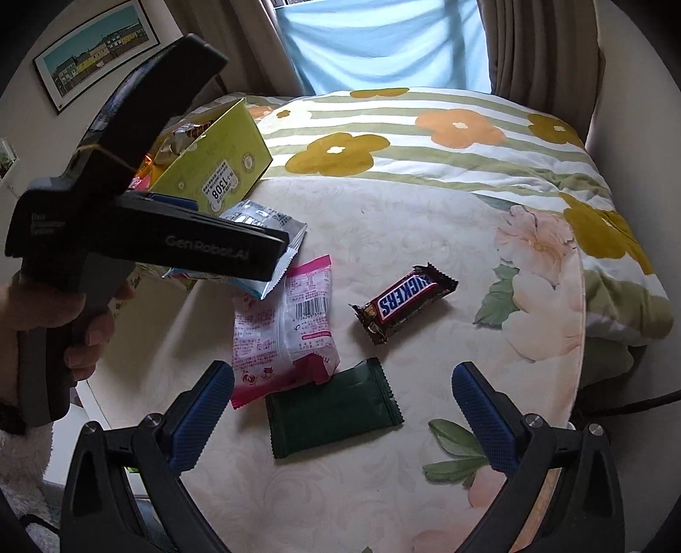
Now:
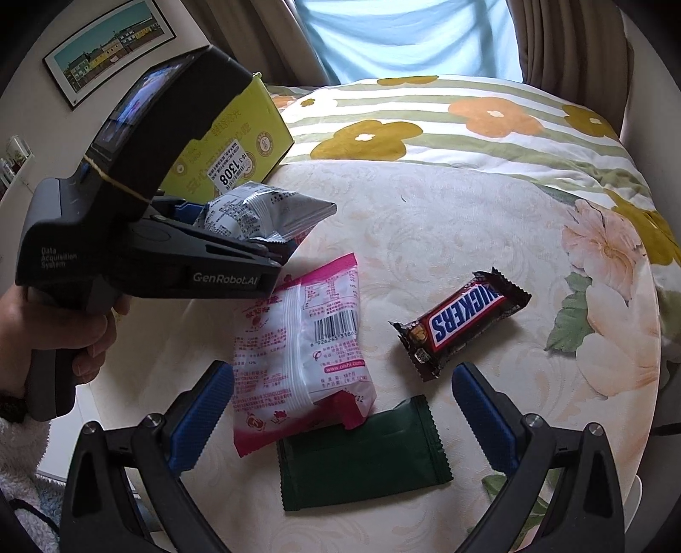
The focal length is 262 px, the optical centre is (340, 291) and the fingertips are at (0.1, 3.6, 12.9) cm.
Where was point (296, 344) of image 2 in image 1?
[282, 319]
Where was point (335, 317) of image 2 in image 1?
[311, 301]
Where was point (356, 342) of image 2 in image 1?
[326, 319]
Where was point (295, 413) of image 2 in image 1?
[279, 369]
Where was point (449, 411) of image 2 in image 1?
[397, 371]
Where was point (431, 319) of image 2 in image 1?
[379, 301]
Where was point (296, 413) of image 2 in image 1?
[280, 370]
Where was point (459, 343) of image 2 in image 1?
[400, 317]
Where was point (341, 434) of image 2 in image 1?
[314, 390]
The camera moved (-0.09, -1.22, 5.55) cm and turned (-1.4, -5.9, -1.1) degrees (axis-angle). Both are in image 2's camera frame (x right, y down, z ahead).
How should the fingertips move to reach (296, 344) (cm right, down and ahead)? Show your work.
Match in image 1: (282, 319)
Lens distortion: small
Without the rotation = (282, 319) rotated by (1.4, 5.9, 1.1) degrees = (309, 311)
Disparity in y = 311 - 344 = -33 px
Pixels from centre = 311 - 291 = 20 px
Depth = (focal length · move down - pixels from centre · move ahead) / disparity = (262 · (-1.22) - 20 · 5.55) / (-33) = (-319.64 - 111) / (-33) = -430.64 / (-33) = 13.0 cm
Right of the camera = (x - centre x) · depth / focal length = (296 - 340) · 13.0 / 262 = -2.2 cm
Down from the camera = (y - centre y) · depth / focal length = (344 - 291) · 13.0 / 262 = 2.6 cm
From the fingertips = (right, down, depth) - fingertips = (-2.2, 2.6, 13.0) - (0.1, 3.6, 12.9) = (-2.3, -1.0, 0.1) cm
Is that point where the fingertips would close? maybe
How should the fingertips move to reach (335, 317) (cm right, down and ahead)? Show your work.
Match in image 1: (311, 301)
Lens distortion: small
Without the rotation = (311, 301) rotated by (1.4, 5.9, 1.1) degrees = (338, 294)
Disparity in y = 294 - 317 = -23 px
Pixels from centre = 294 - 291 = 3 px
Depth = (focal length · move down - pixels from centre · move ahead) / disparity = (262 · (-1.22) - 3 · 5.55) / (-23) = (-319.64 - 16.65) / (-23) = -336.29 / (-23) = 14.6 cm
Right of the camera = (x - centre x) · depth / focal length = (335 - 340) · 14.6 / 262 = -0.3 cm
Down from the camera = (y - centre y) · depth / focal length = (317 - 291) · 14.6 / 262 = 1.4 cm
From the fingertips = (right, down, depth) - fingertips = (-0.3, 1.4, 14.6) - (0.1, 3.6, 12.9) = (-0.4, -2.2, 1.7) cm
Is that point where the fingertips would close? no
